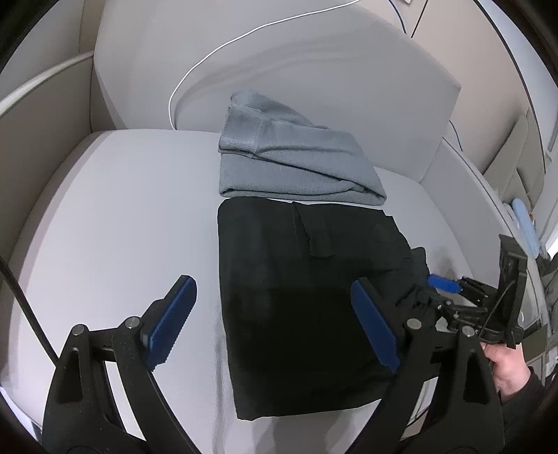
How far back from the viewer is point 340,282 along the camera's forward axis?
0.787 feet

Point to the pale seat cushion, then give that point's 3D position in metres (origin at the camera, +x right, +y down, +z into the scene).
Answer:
[122, 216], at (-0.235, -0.014, 0.264)

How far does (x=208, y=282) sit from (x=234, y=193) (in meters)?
0.145

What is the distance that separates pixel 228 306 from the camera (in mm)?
198

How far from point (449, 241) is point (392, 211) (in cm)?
23.7

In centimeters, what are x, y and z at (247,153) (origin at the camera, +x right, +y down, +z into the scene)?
(-5.1, -12.7, 35.8)

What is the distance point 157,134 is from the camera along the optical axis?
1.386ft

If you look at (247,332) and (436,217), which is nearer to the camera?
(247,332)

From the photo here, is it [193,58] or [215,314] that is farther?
[193,58]

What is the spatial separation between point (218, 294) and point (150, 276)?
0.088 meters

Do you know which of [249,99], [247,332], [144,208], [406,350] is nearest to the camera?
[406,350]

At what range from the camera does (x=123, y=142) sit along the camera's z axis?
1.233 feet

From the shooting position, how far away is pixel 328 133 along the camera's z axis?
44.5 centimetres

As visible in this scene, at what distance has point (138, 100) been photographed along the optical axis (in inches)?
14.38

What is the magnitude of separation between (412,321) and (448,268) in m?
0.457

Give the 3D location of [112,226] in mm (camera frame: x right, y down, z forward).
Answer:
(-245, 1, 249)

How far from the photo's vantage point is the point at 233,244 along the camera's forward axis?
0.240 meters

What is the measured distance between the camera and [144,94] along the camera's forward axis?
359 millimetres
